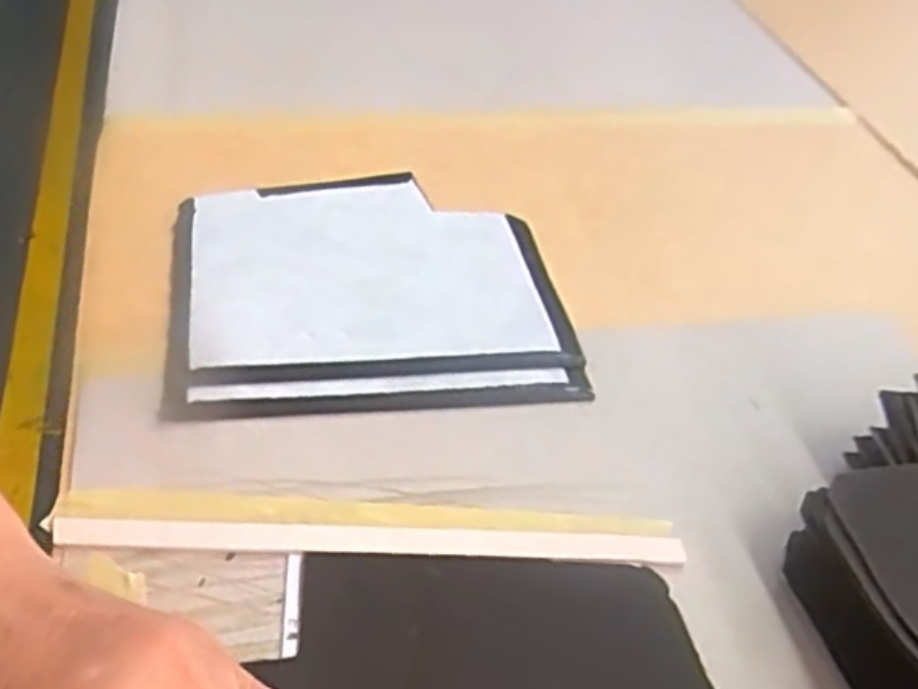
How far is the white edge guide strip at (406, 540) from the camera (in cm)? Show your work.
Edges: (53, 532), (686, 552)
Actual span ~ 21.8 cm
Span in pixels = sqrt((686 - 53)**2 + (552 - 532)**2) = 633 px
Focal length ~ 870 px
Distance from the camera = focal length * actual span / span in pixels = 870 * 21.8 / 633 = 30.0 cm
